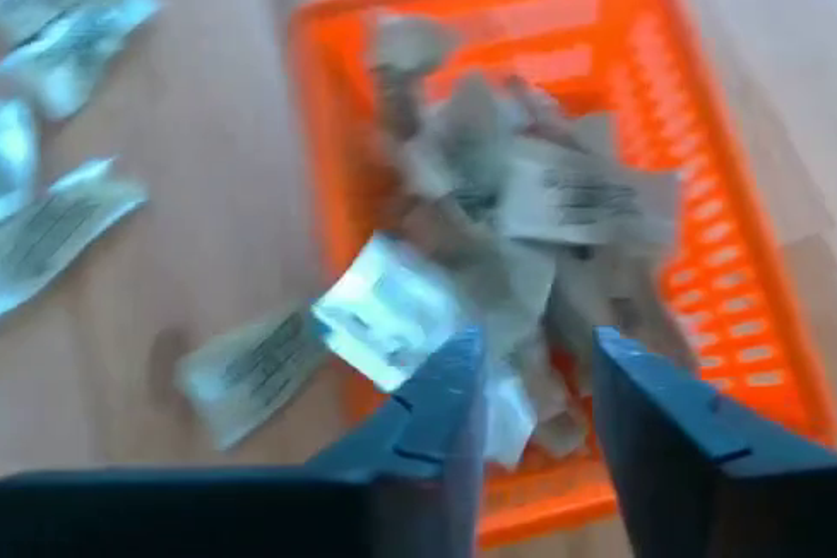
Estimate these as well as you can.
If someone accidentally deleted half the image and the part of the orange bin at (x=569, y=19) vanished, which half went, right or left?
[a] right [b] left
a
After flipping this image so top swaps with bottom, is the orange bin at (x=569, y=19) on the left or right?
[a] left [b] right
b
